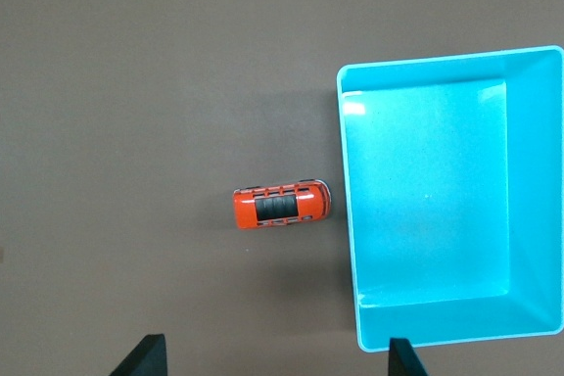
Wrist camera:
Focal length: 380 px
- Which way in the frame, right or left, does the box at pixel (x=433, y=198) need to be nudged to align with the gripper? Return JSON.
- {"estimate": "left"}
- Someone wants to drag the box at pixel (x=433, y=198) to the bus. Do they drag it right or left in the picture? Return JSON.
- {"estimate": "left"}
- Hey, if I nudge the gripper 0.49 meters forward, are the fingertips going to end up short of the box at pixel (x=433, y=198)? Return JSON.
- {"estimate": false}
